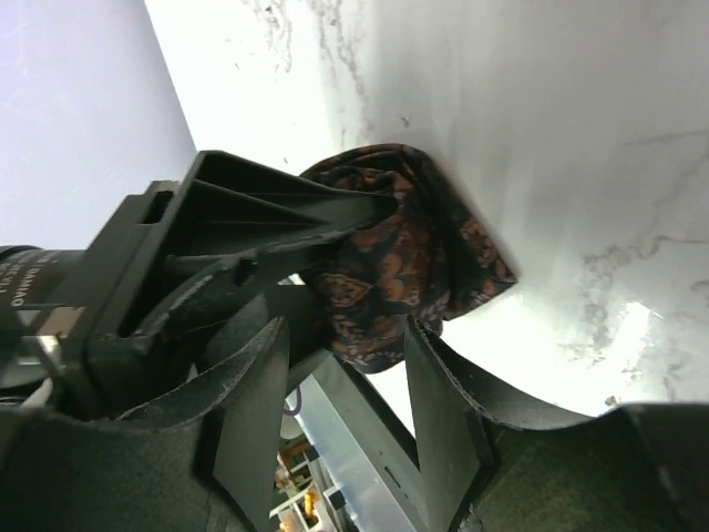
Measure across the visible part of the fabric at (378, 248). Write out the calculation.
Actual size: about 6.2 cm
Edge pixels: (315, 291), (456, 196)
Size in the image = sqrt((456 - 315)^2 + (291 - 196)^2) = 170 px
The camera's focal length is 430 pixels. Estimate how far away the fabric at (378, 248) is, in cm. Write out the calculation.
Depth = focal length * actual size / size in the image = 430 * 6.2 / 170 = 15.7 cm
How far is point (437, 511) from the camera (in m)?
0.093
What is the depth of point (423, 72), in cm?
14.5
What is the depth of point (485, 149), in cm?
13.4
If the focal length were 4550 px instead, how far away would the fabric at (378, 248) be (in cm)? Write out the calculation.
Depth = focal length * actual size / size in the image = 4550 * 6.2 / 170 = 165.9 cm
